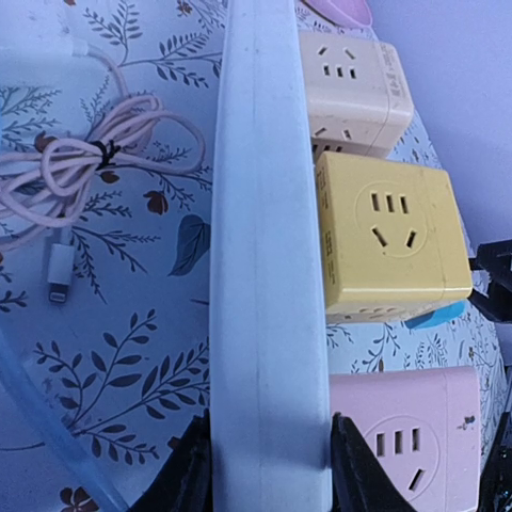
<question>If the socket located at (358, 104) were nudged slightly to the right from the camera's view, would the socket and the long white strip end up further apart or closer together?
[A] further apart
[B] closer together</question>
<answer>A</answer>
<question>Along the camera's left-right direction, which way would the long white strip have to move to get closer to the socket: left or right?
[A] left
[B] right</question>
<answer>B</answer>
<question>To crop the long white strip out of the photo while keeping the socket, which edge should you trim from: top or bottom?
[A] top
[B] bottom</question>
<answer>B</answer>
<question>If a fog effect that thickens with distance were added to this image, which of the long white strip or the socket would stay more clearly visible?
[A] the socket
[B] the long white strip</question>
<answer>B</answer>
